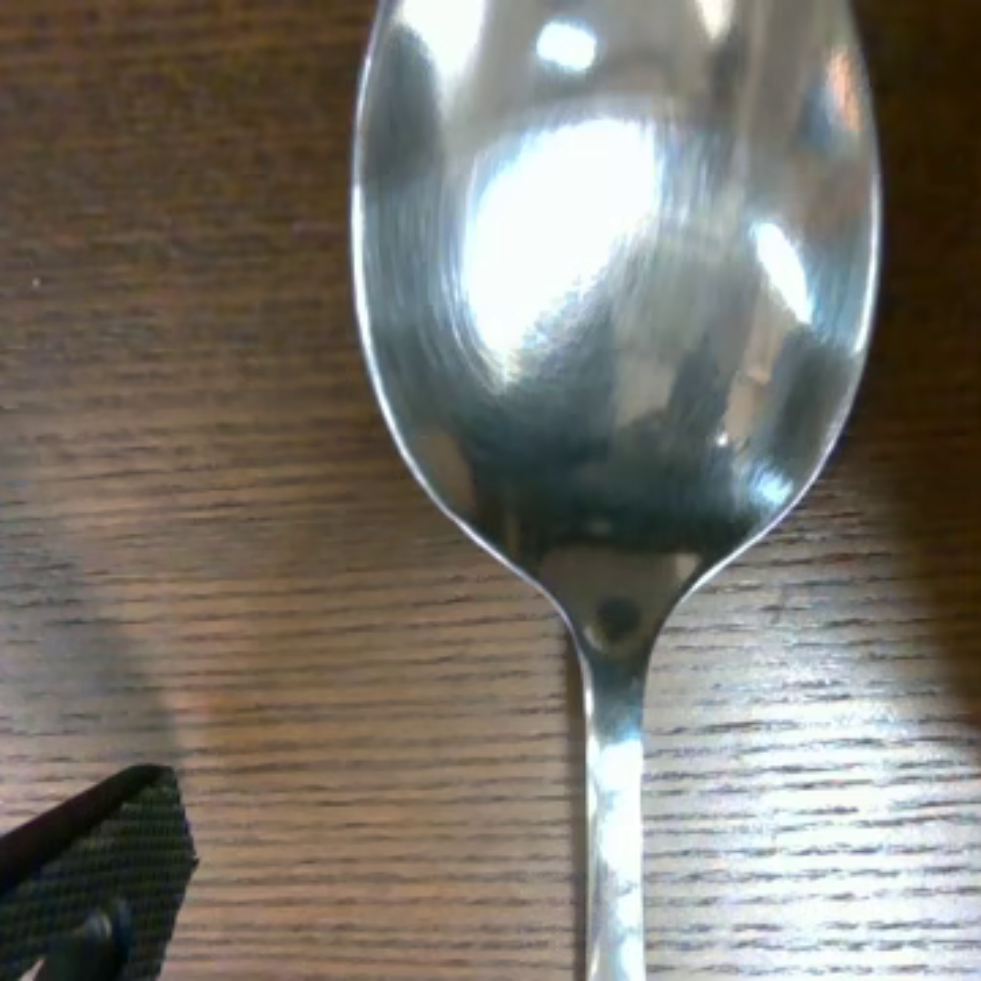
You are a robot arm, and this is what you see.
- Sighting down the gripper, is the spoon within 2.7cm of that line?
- No
